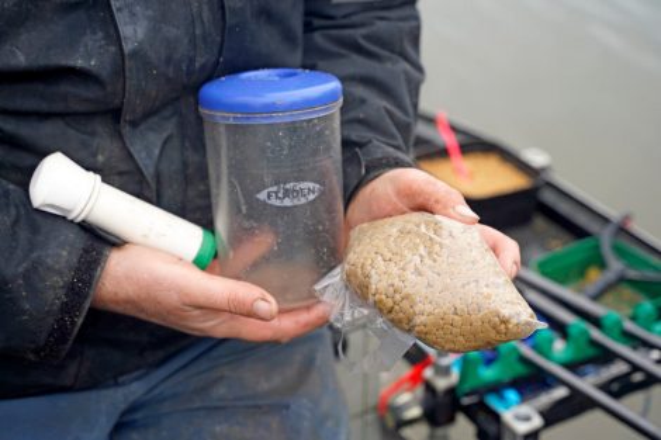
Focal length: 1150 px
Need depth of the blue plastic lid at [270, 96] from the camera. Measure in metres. The blue plastic lid at [270, 96] sits about 0.789 metres away.
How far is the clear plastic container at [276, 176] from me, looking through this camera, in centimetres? The depth is 83.3 centimetres.
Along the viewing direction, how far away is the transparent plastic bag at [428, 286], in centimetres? It's about 77.9 centimetres away.
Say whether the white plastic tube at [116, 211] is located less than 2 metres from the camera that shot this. yes
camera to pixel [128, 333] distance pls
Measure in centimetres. 88.9 centimetres, roughly.
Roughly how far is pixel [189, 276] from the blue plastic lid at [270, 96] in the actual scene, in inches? That's roughly 5.4 inches.
